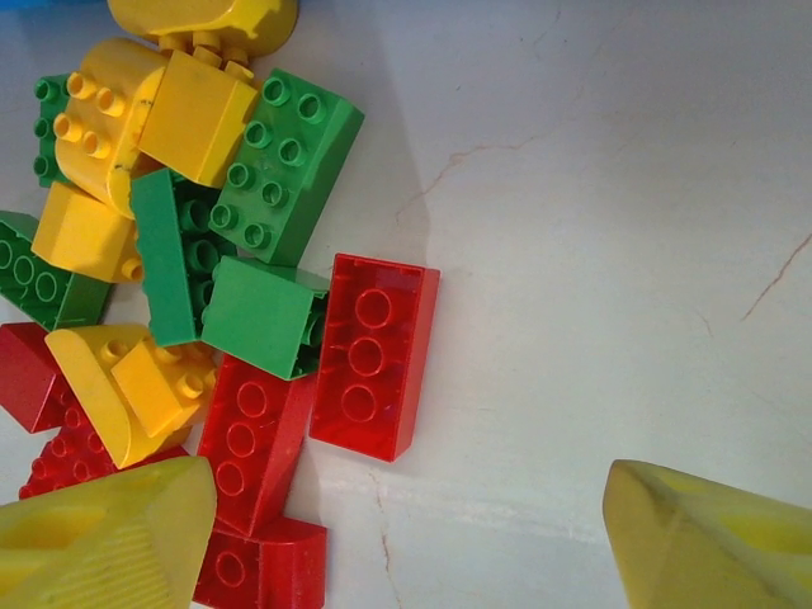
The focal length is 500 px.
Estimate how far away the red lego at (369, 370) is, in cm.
16.5
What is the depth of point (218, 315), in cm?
17.1
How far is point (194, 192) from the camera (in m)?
0.191
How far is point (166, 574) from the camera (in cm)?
7.7
